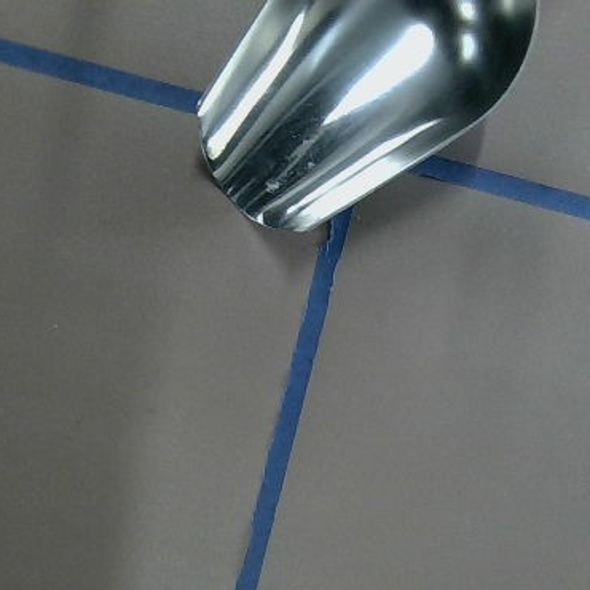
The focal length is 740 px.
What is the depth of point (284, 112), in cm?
30.8
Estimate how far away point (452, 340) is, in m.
0.340
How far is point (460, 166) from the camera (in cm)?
33.2
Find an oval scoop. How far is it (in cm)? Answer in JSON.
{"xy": [338, 94], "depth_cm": 30.5}
